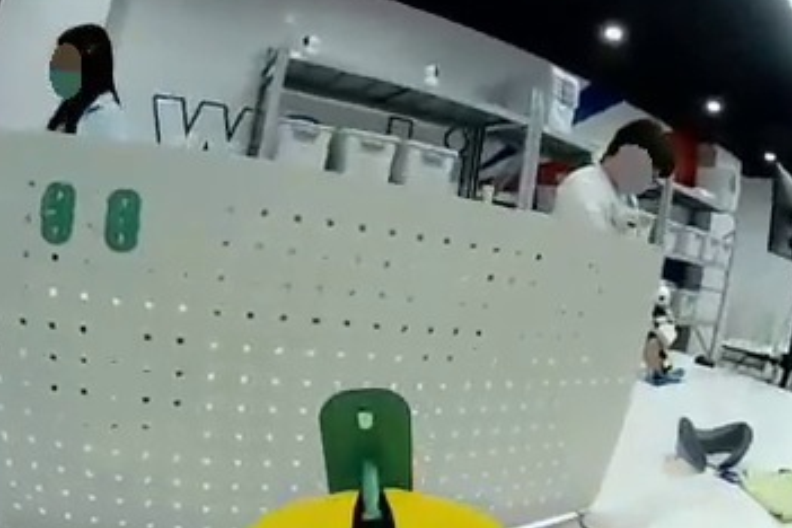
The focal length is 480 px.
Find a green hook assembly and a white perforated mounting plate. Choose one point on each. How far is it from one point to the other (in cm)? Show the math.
Green hook assembly: at (364, 450), depth ~ 11.9 cm
White perforated mounting plate: at (305, 371), depth ~ 37.4 cm
Difference in the image plane ~ 5.7 cm
Depth difference = 37.4 - 11.9 = 25.5 cm
Distance = sqrt(difference in the image plane**2 + depth difference**2) = sqrt(5.7**2 + 25.5**2) = 26.1 cm
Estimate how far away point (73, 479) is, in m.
0.32
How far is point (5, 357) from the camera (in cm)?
29.0
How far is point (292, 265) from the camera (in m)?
0.36
